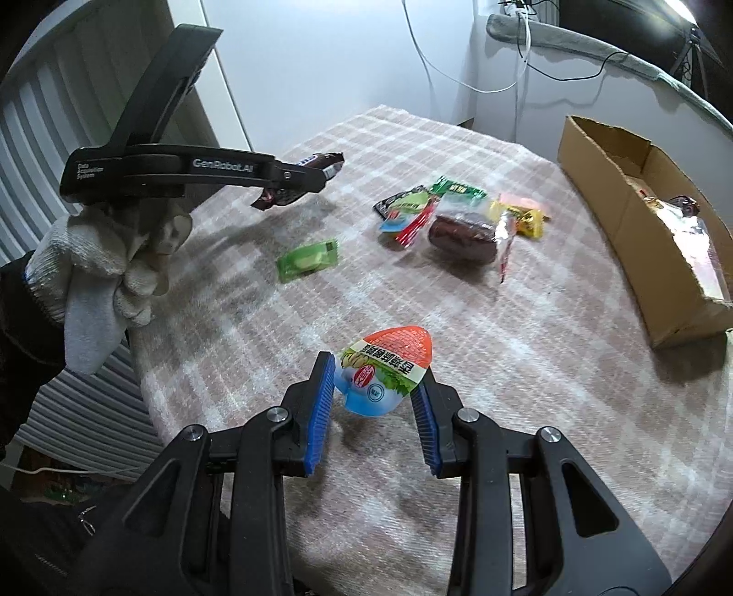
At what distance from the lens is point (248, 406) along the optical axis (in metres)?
0.142

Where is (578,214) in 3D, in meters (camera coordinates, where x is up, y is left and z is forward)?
(0.070, -0.195, 0.202)

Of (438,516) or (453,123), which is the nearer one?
(438,516)

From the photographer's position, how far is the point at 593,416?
10.9cm

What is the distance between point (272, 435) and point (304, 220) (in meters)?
0.197

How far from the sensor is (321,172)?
193mm

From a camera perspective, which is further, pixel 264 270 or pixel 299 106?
pixel 299 106

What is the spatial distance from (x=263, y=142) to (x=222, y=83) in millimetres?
109

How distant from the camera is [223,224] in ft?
0.836

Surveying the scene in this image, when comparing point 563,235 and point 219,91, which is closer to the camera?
point 563,235

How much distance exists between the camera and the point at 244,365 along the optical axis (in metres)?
0.159

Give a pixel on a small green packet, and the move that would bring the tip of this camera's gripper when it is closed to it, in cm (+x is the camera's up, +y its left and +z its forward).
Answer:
[309, 260], offset (5.7, 4.3, 6.7)

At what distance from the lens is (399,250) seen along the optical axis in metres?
0.200

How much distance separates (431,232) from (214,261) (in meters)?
0.183

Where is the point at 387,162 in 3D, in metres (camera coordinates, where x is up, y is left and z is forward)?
(0.135, -0.020, 0.280)

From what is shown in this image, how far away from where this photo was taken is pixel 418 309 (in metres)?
0.169

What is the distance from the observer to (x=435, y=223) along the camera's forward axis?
0.579 feet

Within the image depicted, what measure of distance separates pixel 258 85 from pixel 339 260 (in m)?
0.280
